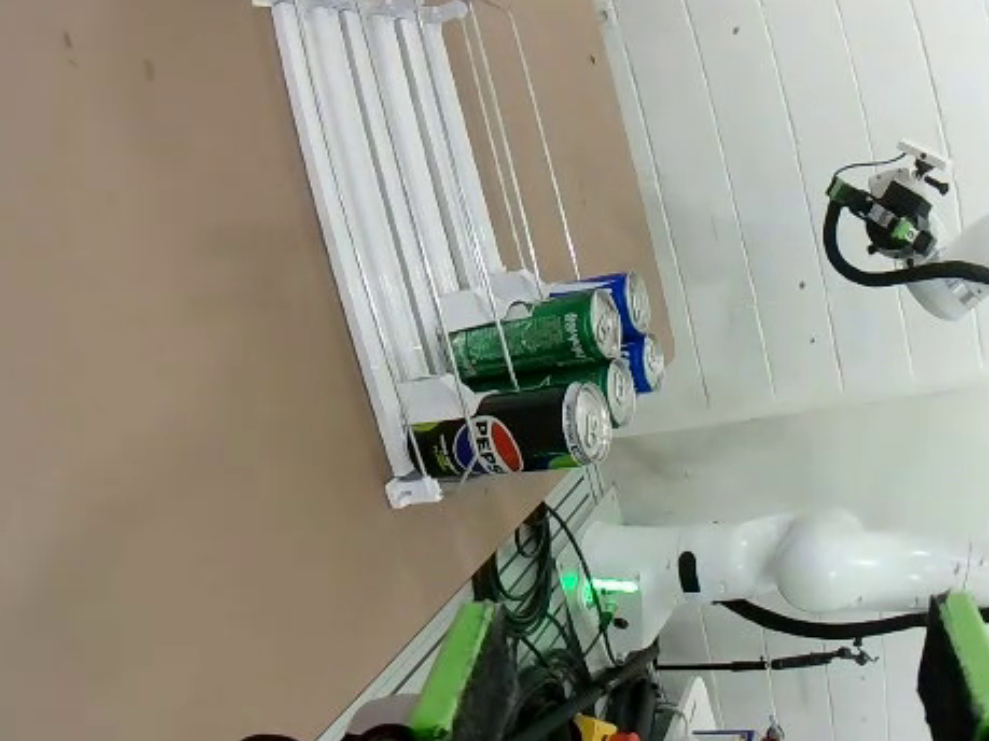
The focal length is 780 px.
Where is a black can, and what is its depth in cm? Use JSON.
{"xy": [552, 427], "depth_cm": 48.5}
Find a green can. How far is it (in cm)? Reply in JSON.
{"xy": [567, 330], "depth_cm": 54.3}
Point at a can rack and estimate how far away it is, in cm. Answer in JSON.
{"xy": [384, 119], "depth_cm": 56.3}
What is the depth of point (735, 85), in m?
1.911
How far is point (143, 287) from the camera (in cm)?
36.1
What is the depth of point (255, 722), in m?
0.382
